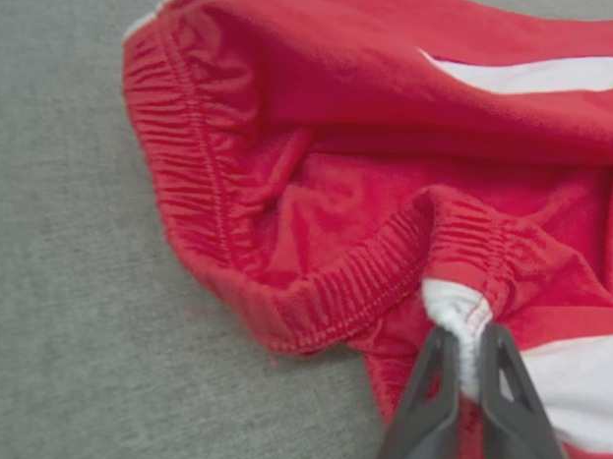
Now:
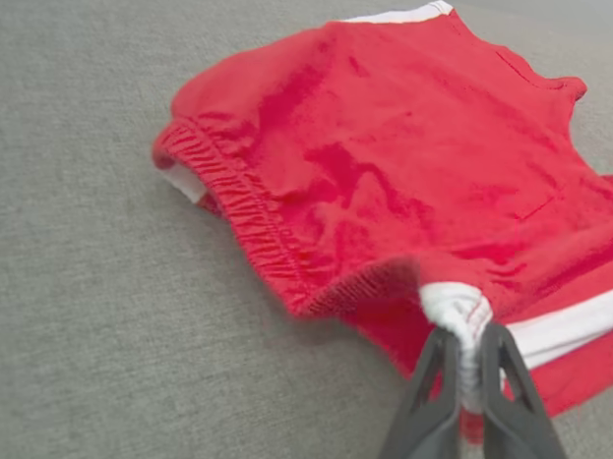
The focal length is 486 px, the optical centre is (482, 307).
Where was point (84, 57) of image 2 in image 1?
[22, 98]
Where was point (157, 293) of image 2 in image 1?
out of view
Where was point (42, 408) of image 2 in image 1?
out of view
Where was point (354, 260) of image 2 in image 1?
hidden
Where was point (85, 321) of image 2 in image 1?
out of view
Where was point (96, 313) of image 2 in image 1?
out of view
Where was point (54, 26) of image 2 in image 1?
out of view
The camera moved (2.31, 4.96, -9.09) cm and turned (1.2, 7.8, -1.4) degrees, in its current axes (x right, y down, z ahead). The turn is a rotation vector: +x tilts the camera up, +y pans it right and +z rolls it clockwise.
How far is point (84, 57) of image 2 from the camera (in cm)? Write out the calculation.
Same point in image 1: (22, 98)
Lens distortion: too large to triangulate
Estimated depth: about 21.8 cm
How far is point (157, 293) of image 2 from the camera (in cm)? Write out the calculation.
Same point in image 1: out of view, so can't triangulate
Estimated depth: about 17.6 cm
